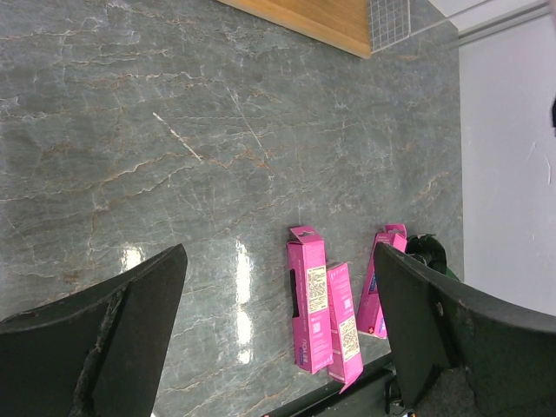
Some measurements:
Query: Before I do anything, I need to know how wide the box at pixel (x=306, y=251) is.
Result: It measures about 0.042 metres.
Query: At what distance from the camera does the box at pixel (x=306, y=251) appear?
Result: Looks like 0.407 metres.
